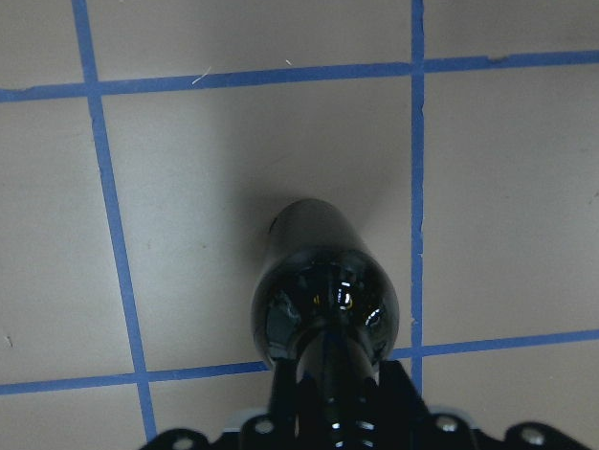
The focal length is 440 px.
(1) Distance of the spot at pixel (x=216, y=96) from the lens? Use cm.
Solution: around 33.0 centimetres
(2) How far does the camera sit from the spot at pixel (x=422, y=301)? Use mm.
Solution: around 378 millimetres
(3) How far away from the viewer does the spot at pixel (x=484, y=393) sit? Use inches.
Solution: around 15.9 inches
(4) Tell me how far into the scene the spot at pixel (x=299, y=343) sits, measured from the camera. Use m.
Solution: around 0.185 metres
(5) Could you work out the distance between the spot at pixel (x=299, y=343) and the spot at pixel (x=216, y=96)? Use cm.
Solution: around 21.4 centimetres
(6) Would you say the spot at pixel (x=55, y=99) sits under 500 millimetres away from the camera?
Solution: yep
